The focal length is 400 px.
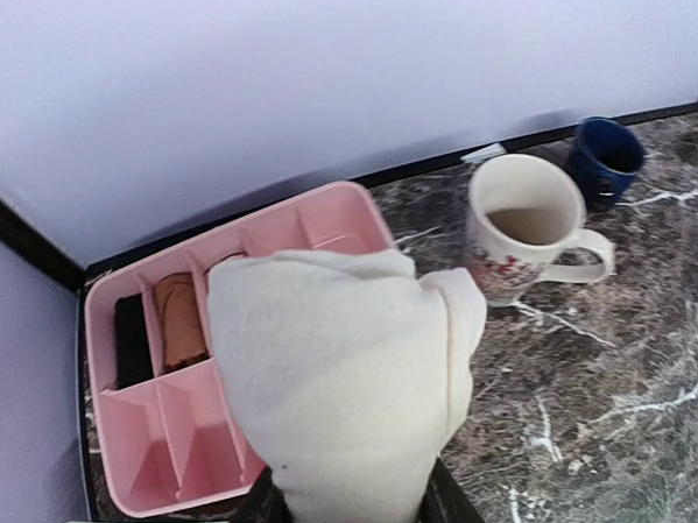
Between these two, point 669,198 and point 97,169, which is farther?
point 669,198

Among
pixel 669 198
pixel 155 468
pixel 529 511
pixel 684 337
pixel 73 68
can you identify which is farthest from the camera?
pixel 669 198

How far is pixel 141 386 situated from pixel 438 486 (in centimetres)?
32.6

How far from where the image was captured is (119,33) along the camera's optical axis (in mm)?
258

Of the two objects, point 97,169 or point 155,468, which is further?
point 97,169

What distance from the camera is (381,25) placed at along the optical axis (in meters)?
0.328

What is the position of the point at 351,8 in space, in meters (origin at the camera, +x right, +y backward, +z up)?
(0.003, -0.307, 0.224)

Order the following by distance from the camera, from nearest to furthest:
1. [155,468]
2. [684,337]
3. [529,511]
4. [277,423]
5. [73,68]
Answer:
[277,423], [73,68], [529,511], [155,468], [684,337]

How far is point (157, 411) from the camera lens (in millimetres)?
355

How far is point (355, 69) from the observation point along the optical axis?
366 millimetres

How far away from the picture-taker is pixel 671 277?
0.377m

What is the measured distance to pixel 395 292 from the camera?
0.248 feet

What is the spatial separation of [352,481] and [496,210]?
32.2cm

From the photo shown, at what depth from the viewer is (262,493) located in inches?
2.91

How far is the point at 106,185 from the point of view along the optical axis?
39.4cm

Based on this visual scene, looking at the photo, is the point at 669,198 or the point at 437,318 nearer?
the point at 437,318

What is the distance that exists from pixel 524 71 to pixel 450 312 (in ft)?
1.489

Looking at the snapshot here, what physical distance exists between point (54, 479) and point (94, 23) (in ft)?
1.581

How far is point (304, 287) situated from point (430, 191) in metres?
0.417

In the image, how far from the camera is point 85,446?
1.195 feet

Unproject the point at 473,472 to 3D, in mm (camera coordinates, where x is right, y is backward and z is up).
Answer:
(114, -318, -192)

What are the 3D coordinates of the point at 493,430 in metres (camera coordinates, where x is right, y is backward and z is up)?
(0.135, -0.335, -0.158)

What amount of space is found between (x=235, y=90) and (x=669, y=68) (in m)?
0.644
